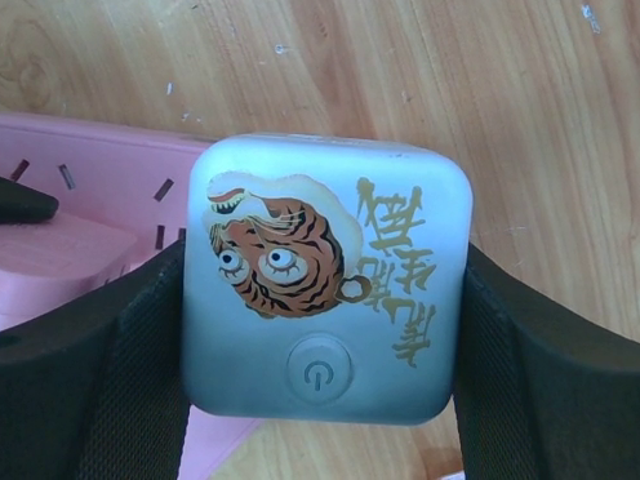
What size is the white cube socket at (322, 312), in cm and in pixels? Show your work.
True size ≈ 5.6 cm
Endpoints: (316, 420), (334, 139)
Size in pixels = sqrt((334 - 316)^2 + (420 - 139)^2) = 282 px
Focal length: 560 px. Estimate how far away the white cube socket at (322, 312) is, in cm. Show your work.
Depth = focal length * true size / size in pixels = 560 * 5.6 / 282 = 11.1 cm
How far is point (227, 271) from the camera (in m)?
0.11
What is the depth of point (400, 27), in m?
0.18
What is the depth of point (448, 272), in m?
0.11
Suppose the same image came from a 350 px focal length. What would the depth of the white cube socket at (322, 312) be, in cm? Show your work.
Depth = focal length * true size / size in pixels = 350 * 5.6 / 282 = 7.0 cm
